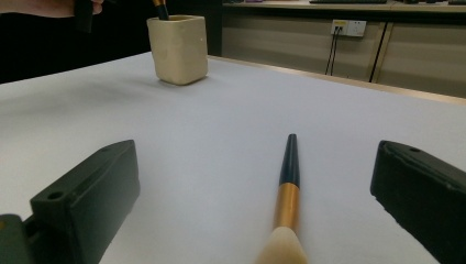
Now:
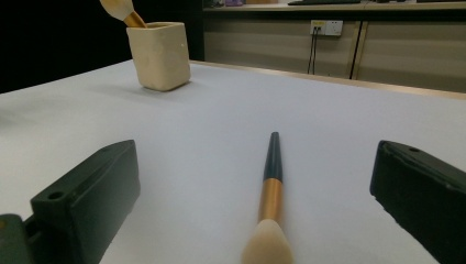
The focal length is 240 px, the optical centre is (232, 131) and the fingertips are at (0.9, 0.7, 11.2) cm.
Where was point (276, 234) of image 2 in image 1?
[292, 244]
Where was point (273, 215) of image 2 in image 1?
[289, 221]
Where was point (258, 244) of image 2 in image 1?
[274, 253]
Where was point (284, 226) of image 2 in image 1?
[299, 232]
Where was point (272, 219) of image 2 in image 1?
[288, 226]
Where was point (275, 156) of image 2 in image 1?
[292, 160]
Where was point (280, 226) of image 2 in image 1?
[296, 233]
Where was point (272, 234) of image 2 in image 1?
[288, 243]
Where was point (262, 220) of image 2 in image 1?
[277, 227]
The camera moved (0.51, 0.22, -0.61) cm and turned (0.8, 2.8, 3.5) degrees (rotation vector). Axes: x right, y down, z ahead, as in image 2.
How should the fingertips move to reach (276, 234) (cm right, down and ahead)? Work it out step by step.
Match in image 1: (292, 244)
Lens distortion: small
With the camera's turn undone = (292, 244) rotated by (-0.8, -2.8, -3.5) degrees = (287, 243)
Disparity in x = 287 - 276 = 11 px
Pixels from centre = 287 - 232 = 55 px
Depth = (focal length * move right - pixels from centre * move ahead) / disparity = (240 * 0.51 - 55 * (-0.61)) / 11 = (122.4 - (-33.55)) / 11 = 155.95 / 11 = 14.2 cm
Right of the camera = (x - centre x) * depth / focal length = (276 - 232) * 14.2 / 240 = 2.6 cm
Down from the camera = (y - centre y) * depth / focal length = (234 - 131) * 14.2 / 240 = 6.1 cm
From the fingertips = (right, down, depth) - fingertips = (2.6, 6.1, 14.2) - (0.9, 0.7, 11.2) = (1.7, 5.4, 3.0) cm
Between the fingers? no
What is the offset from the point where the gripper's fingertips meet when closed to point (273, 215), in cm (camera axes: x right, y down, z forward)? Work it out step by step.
Match in image 1: (289, 221)
Lens distortion: small
With the camera's turn undone = (289, 221) rotated by (-0.8, -2.8, -3.5) degrees = (282, 221)
Disparity in x = 282 - 273 = 9 px, too small to triangulate
Depth ~ 16.2 cm
Right of the camera = (x - centre x) * depth / focal length = (273 - 232) * 16.2 / 240 = 2.8 cm
Down from the camera = (y - centre y) * depth / focal length = (215 - 131) * 16.2 / 240 = 5.7 cm
From the fingertips = (right, down, depth) - fingertips = (2.8, 5.7, 16.2) - (0.9, 0.7, 11.2) = (1.9, 5.0, 5.0) cm
Between the fingers? no
